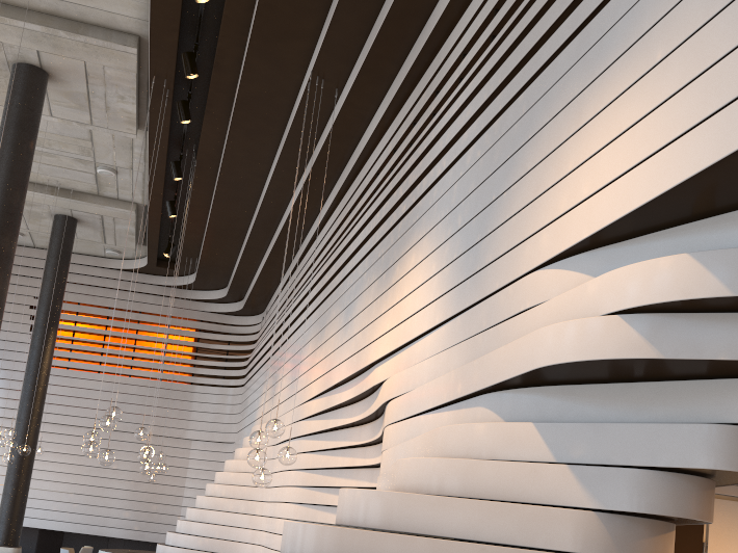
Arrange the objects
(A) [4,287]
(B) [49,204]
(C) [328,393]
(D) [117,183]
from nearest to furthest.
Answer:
(C) [328,393], (A) [4,287], (D) [117,183], (B) [49,204]

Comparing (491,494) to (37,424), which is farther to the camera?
(37,424)

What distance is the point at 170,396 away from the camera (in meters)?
17.4

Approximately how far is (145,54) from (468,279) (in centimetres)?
589

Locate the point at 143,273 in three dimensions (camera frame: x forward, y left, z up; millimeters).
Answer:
(17962, 4361, 34)

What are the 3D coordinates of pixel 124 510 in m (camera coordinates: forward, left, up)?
(16.88, 4.59, -4.38)

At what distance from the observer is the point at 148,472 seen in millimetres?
10814

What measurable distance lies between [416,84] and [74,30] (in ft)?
12.2

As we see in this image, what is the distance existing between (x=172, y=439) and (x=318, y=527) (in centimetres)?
1396

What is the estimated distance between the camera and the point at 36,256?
17.8 metres

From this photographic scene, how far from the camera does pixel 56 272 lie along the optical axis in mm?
14831

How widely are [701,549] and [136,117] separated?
8.18 m

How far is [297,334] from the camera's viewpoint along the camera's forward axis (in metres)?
11.2

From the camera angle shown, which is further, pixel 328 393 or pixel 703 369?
pixel 328 393

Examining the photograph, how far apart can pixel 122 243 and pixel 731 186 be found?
14.3 metres

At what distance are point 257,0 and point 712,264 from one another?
5695 mm

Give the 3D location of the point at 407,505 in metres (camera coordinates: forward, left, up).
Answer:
(3.87, -0.17, -0.99)

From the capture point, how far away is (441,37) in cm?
698

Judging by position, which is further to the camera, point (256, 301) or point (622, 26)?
point (256, 301)

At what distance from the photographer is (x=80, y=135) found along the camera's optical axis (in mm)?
12140

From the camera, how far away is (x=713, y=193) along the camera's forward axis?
318 centimetres

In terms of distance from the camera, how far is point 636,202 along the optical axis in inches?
133

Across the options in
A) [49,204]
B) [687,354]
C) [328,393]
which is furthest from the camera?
[49,204]
